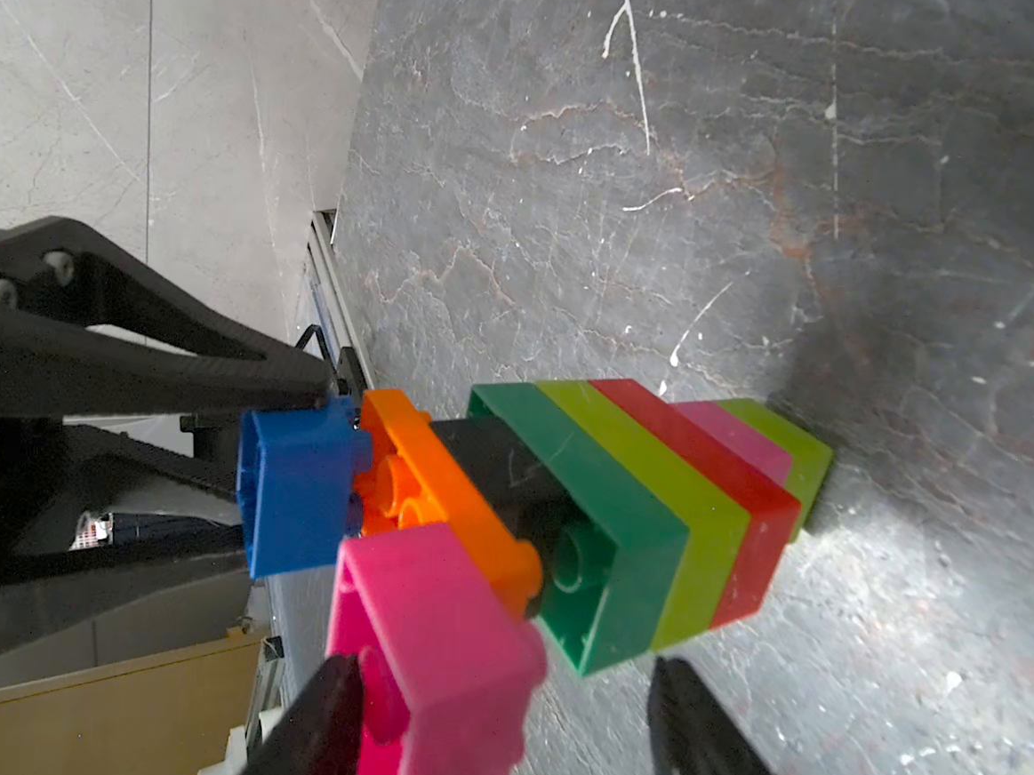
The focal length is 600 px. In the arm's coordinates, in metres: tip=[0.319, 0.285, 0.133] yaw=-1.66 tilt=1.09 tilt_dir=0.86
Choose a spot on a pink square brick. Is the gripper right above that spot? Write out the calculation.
Pink square brick: pixel (453, 664)
Where the gripper would land: (903, 569)
Offset right in the picture ~ 0.008 m (measured in the arm's xy plane; from this camera angle, the point appears left of the landing spot)
Offset up in the picture ~ 0.009 m (measured in the arm's xy plane; from this camera angle, the point appears below the landing spot)
Picture right, in the arm's axes = (cos(yaw), sin(yaw)) = (cos(-1.66), sin(-1.66)) = (-0.089, -0.996)
Picture up, in the arm's axes = (-sin(yaw), cos(yaw)) = (0.996, -0.089)
Move = offset right * picture right + offset up * picture up = 0.008 * (-0.089, -0.996) + 0.009 * (0.996, -0.089) = (0.008, -0.009) m
Goal = tip + move = (0.319, 0.285) + (0.008, -0.009) = (0.327, 0.276) m
Distance to move = sqrt(0.008**2 + (-0.009)**2) = 0.012 m
Lined up (within 0.02 m)? 0.012 < 0.02, so yes
